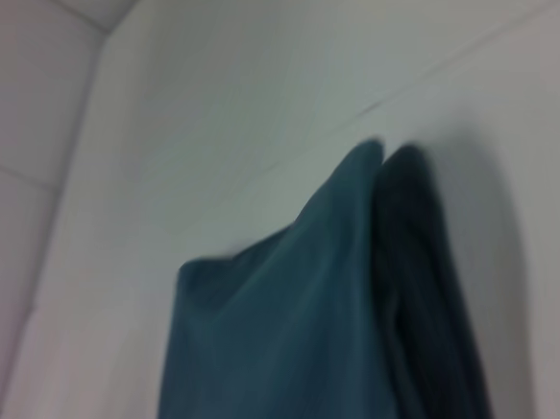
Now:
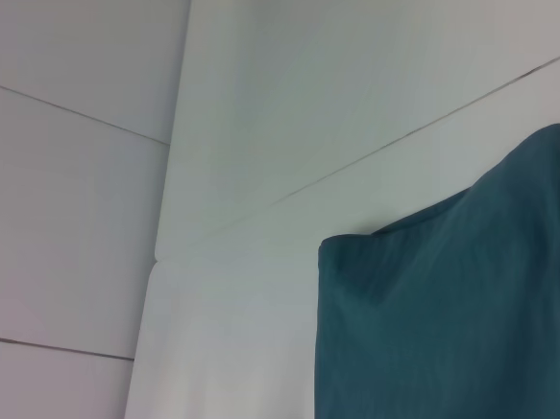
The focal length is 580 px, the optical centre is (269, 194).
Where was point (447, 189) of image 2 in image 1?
[291, 206]
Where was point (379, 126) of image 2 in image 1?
[244, 156]
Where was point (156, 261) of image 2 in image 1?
[33, 309]
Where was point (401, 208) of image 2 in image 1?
[254, 228]
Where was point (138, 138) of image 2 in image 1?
[29, 184]
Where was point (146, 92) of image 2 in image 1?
[43, 139]
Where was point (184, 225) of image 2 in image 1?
[65, 270]
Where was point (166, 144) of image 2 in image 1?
[59, 192]
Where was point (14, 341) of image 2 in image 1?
out of view
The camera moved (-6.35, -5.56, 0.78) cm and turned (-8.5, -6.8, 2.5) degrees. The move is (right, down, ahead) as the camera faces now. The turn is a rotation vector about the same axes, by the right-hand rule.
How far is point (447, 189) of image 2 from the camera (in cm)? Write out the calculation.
Match in image 1: (291, 206)
Lens distortion: small
Corrected for the turn = (291, 206) rotated by (8.5, 6.8, -2.5) degrees = (360, 117)
Shift in x = 360 - 447 = -87 px
Pixels from centre = 360 - 269 = 91 px
Depth = (focal length * move right - pixels from centre * move ahead) / shift = (580 * (-6.35) - 91 * 0.78) / (-87) = (-3683 - 70.98) / (-87) = -3753.98 / (-87) = 43.1 cm
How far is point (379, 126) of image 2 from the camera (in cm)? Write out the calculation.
Match in image 1: (244, 156)
Lens distortion: small
Corrected for the turn = (244, 156) rotated by (8.5, 6.8, -2.5) degrees = (310, 68)
Shift in x = 310 - 379 = -69 px
Pixels from centre = 310 - 269 = 41 px
Depth = (focal length * move right - pixels from centre * move ahead) / shift = (580 * (-6.35) - 41 * 0.78) / (-69) = (-3683 - 31.98) / (-69) = -3714.98 / (-69) = 53.8 cm
